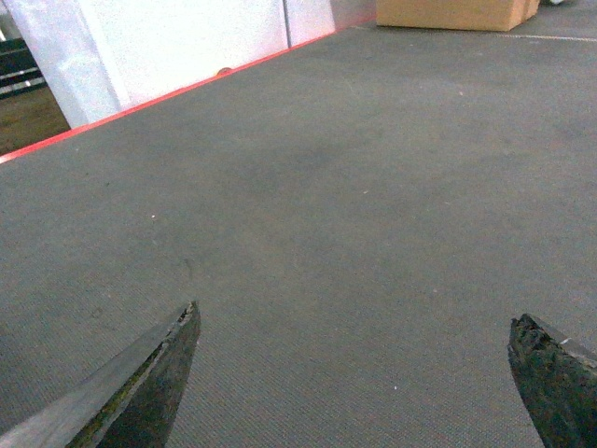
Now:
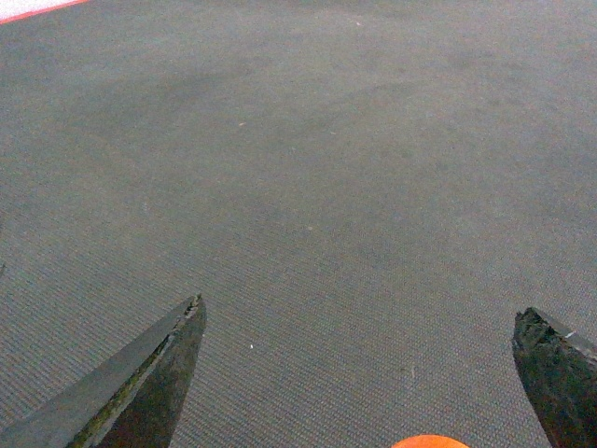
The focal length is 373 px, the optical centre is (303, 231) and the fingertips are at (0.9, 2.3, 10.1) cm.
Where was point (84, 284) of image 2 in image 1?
[257, 322]
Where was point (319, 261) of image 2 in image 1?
[446, 321]
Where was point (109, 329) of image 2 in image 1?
[282, 363]
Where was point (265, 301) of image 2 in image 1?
[403, 351]
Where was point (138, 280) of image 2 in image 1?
[298, 323]
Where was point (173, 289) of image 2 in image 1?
[327, 334]
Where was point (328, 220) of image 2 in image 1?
[450, 285]
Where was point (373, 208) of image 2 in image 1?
[490, 276]
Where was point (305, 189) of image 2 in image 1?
[427, 255]
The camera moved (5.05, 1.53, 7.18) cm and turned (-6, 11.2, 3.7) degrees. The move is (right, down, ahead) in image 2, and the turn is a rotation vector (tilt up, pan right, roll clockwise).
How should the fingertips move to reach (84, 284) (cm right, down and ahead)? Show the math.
Match in image 1: (257, 322)
Lens distortion: small
With the camera's turn undone = (257, 322) rotated by (6, -11.2, -3.7) degrees = (187, 290)
Disparity in x = 187 - 84 = 103 px
Pixels from centre = 187 - 303 = -116 px
Depth = (focal length · move right - pixels from centre · move ahead) / disparity = (373 · 5.05 - (-116) · 7.18) / 103 = (1883.65 - (-832.88)) / 103 = 2716.53 / 103 = 26.4 cm
Right of the camera = (x - centre x) · depth / focal length = (84 - 303) · 26.4 / 373 = -15.5 cm
Down from the camera = (y - centre y) · depth / focal length = (284 - 231) · 26.4 / 373 = 3.8 cm
From the fingertips = (right, down, depth) - fingertips = (-15.5, 3.8, 26.4) - (0.9, 2.3, 10.1) = (-16.4, 1.5, 16.3) cm
Between the fingers? no
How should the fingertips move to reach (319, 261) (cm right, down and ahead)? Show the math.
Match in image 1: (446, 321)
Lens distortion: small
With the camera's turn undone = (446, 321) rotated by (6, -11.2, -3.7) degrees = (369, 270)
Disparity in x = 369 - 319 = 50 px
Pixels from centre = 369 - 303 = 66 px
Depth = (focal length · move right - pixels from centre · move ahead) / disparity = (373 · 5.05 - 66 · 7.18) / 50 = (1883.65 - 473.88) / 50 = 1409.77 / 50 = 28.2 cm
Right of the camera = (x - centre x) · depth / focal length = (319 - 303) · 28.2 / 373 = 1.2 cm
Down from the camera = (y - centre y) · depth / focal length = (261 - 231) · 28.2 / 373 = 2.3 cm
From the fingertips = (right, down, depth) - fingertips = (1.2, 2.3, 28.2) - (0.9, 2.3, 10.1) = (0.3, 0.0, 18.1) cm
Between the fingers? no
